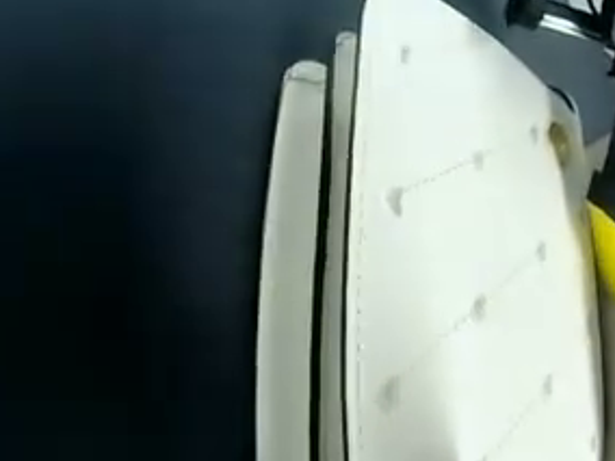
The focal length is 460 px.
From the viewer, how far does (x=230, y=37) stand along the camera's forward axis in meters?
0.169

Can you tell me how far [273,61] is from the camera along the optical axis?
0.575 feet

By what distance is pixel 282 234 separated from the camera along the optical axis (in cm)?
15.2

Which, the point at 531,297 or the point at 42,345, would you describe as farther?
the point at 531,297

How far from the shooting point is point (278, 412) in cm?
13.4

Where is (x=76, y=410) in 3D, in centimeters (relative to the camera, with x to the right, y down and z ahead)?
(-6.9, 4.7, 11.3)

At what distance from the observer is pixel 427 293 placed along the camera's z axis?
12.0 centimetres

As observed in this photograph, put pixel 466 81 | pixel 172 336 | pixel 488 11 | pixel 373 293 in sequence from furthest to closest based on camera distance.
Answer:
1. pixel 488 11
2. pixel 466 81
3. pixel 172 336
4. pixel 373 293

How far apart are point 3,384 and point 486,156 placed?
16.8 centimetres

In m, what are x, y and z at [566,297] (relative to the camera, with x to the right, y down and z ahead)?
(0.097, 0.023, 0.152)

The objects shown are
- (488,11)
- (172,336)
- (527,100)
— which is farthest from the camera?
(488,11)

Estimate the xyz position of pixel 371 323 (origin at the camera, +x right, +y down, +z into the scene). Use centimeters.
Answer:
(1.5, 2.3, 10.9)

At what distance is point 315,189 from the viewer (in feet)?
0.521

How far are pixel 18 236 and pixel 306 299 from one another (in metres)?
0.094

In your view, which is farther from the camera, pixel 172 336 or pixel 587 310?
pixel 587 310

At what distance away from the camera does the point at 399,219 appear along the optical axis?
0.399 feet

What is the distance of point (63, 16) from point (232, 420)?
0.155 metres

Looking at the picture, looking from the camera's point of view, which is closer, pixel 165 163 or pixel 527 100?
pixel 165 163

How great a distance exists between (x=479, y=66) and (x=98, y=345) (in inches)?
6.39

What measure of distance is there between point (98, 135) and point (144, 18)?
0.170 feet

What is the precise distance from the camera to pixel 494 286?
0.134 m

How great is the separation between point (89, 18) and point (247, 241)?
10.5 cm

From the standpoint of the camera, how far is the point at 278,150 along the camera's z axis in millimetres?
162
